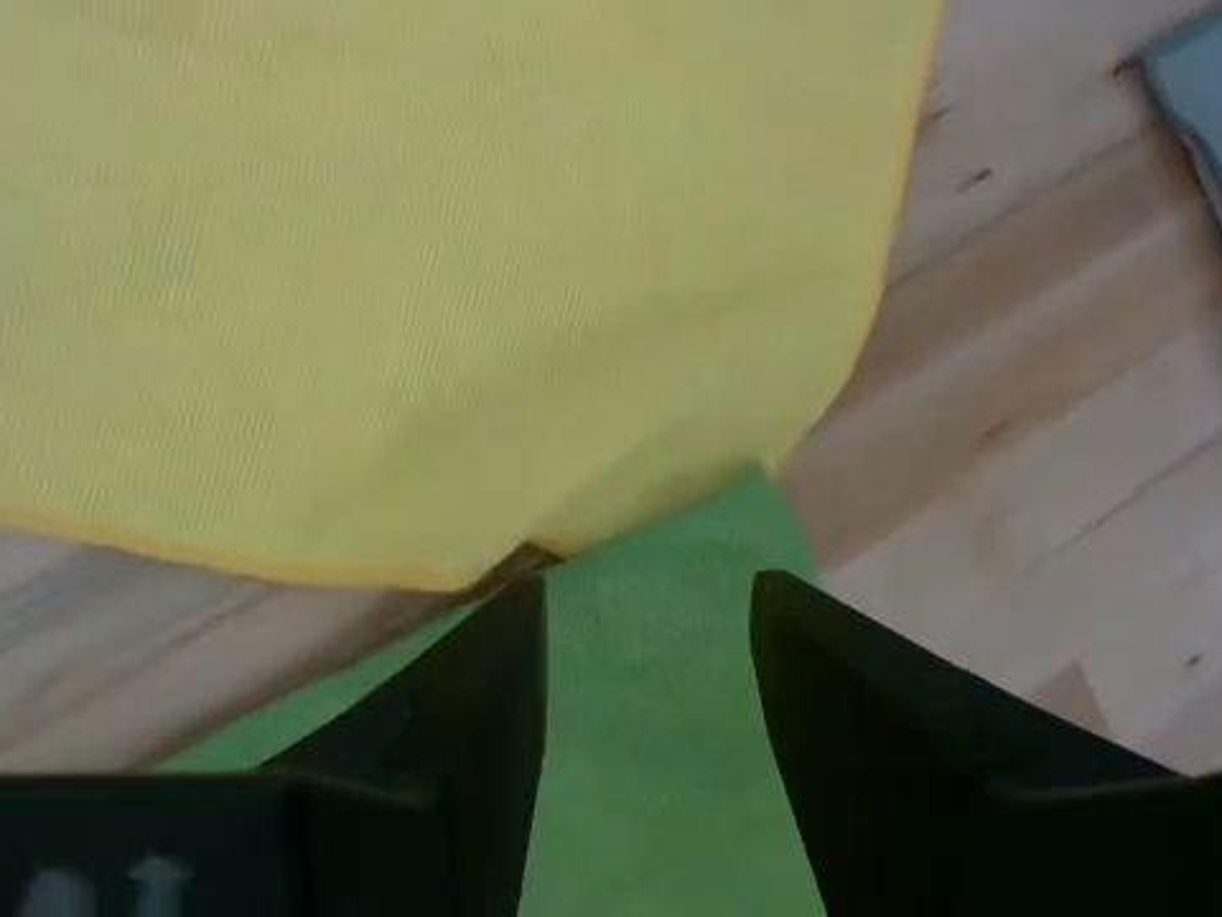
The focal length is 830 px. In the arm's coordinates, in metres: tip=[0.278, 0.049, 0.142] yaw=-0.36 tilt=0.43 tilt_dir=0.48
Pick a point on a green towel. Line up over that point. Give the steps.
Green towel: at (668, 839)
Spot straight below the gripper: (462, 515)
Offset right in the picture ≈ 0.068 m
Offset up in the picture ≈ -0.110 m
Picture right, in the arm's axes = (cos(yaw), sin(yaw)) = (cos(-0.36), sin(-0.36)) = (0.936, -0.352)
Picture up, in the arm's axes = (-sin(yaw), cos(yaw)) = (0.352, 0.936)
Move = offset right * picture right + offset up * picture up = 0.068 * (0.936, -0.352) + (-0.110) * (0.352, 0.936) = (0.025, -0.127) m
New position = tip + move = (0.278, 0.049) + (0.025, -0.127) = (0.303, -0.078) m
Distance to move = sqrt(0.025^2 + (-0.127)^2) = 0.129 m
Lined up before moving (within 0.02 m)? 0.129 >= 0.02, so no
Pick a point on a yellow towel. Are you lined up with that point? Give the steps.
Yellow towel: at (327, 291)
Spot straight below the gripper: (462, 515)
Offset right in the picture ≈ -0.040 m
Offset up in the picture ≈ 0.065 m
Picture right, in the arm's axes = (cos(yaw), sin(yaw)) = (cos(-0.36), sin(-0.36)) = (0.936, -0.352)
Picture up, in the arm's axes = (-sin(yaw), cos(yaw)) = (0.352, 0.936)
Move = offset right * picture right + offset up * picture up = -0.040 * (0.936, -0.352) + 0.065 * (0.352, 0.936) = (-0.015, 0.075) m
New position = tip + move = (0.278, 0.049) + (-0.015, 0.075) = (0.263, 0.124) m
Distance to move = sqrt((-0.015)^2 + 0.075^2) = 0.076 m
Lined up (within 0.02 m)? 0.076 >= 0.02, so no
